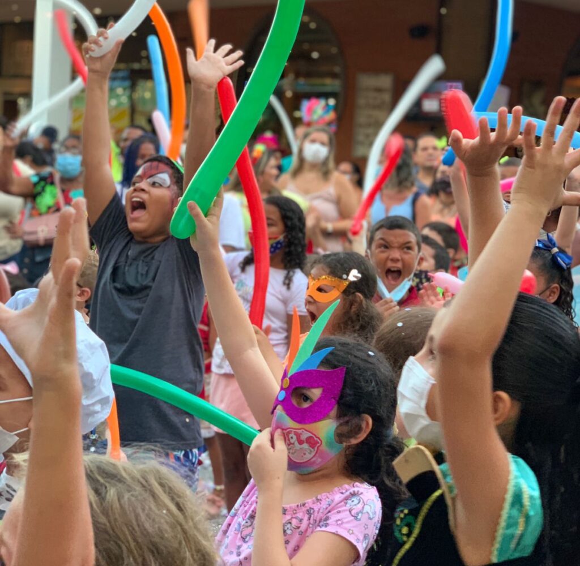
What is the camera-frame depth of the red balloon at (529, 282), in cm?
264.5
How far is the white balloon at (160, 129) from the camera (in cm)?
643.0
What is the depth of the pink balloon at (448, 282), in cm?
318.9
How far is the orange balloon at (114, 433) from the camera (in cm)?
286.7
